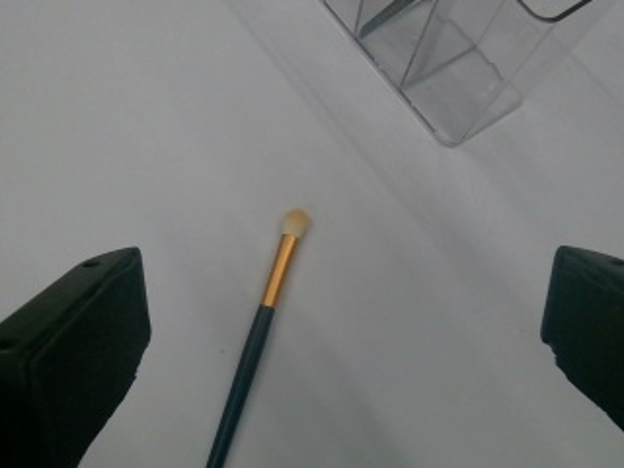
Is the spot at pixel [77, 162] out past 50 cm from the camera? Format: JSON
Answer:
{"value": false}
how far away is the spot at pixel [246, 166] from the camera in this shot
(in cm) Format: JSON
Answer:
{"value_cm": 21.2}
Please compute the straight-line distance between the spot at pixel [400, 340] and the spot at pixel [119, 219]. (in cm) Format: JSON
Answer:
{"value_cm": 14.2}
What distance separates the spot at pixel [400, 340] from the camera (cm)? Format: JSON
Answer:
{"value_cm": 19.3}
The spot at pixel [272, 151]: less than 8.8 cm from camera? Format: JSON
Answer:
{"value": false}
